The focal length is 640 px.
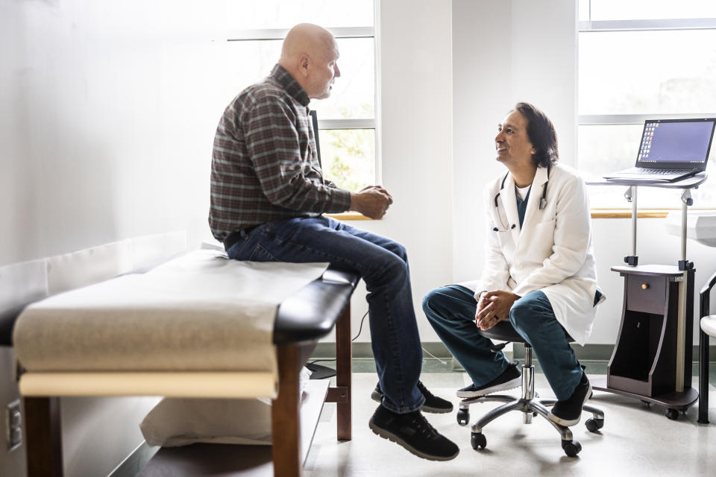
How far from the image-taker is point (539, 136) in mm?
2760

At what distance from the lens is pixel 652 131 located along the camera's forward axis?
10.4ft

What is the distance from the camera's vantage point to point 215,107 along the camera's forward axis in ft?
11.5

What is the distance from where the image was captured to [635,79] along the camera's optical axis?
3.79 meters

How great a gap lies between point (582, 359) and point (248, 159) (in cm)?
252

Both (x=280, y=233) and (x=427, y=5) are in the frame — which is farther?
(x=427, y=5)

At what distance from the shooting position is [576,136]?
375 cm

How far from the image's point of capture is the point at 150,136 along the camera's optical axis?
2488 mm

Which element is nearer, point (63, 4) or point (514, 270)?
point (63, 4)

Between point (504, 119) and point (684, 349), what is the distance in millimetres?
1303

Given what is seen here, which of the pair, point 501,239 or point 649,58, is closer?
point 501,239

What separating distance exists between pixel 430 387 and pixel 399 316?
4.83 feet

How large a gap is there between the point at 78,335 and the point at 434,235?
103 inches

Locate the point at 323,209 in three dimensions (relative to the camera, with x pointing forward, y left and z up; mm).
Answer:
(1989, 107, 89)

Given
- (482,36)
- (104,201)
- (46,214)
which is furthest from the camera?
(482,36)

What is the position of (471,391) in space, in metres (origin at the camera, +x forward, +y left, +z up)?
(2.69, -0.48, -0.64)

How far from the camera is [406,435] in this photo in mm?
1919

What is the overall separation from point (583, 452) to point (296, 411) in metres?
1.59

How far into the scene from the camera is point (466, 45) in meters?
3.46

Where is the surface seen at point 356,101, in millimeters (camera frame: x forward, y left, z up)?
(3965, 7, 843)

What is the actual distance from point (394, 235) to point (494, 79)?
40.2 inches

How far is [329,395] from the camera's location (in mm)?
2475

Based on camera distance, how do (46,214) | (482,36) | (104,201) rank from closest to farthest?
(46,214) → (104,201) → (482,36)
